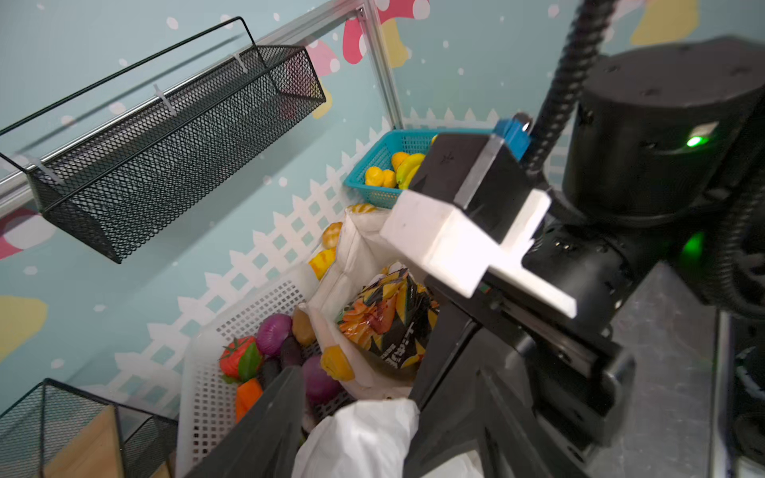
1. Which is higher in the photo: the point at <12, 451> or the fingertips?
the fingertips
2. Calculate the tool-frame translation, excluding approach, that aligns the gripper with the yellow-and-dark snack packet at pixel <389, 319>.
0.6 centimetres to the right, then 16.3 centimetres down
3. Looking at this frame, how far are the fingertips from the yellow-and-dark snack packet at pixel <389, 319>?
25.8 centimetres
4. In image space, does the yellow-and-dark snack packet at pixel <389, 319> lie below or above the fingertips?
above
